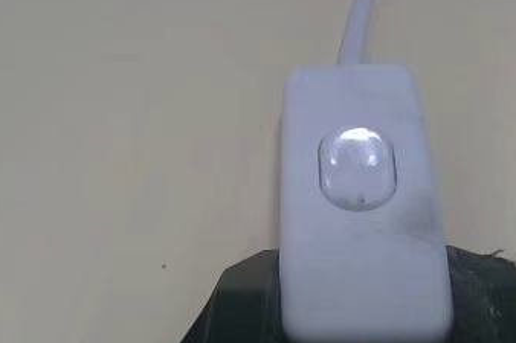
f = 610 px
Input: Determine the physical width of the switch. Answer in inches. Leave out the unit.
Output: 0.4
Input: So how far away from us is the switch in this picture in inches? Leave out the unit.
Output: 3.3
